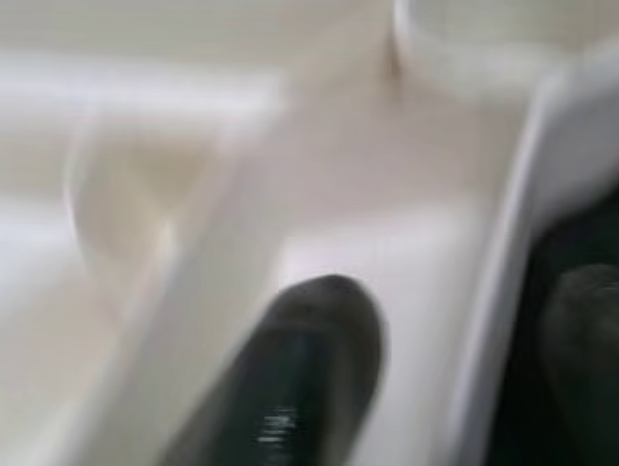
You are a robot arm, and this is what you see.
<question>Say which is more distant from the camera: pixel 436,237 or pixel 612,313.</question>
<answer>pixel 436,237</answer>
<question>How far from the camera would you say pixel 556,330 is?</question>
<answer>9.1 cm</answer>
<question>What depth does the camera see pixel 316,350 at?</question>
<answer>7.4 cm</answer>
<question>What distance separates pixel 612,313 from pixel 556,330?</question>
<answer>1.3 cm</answer>
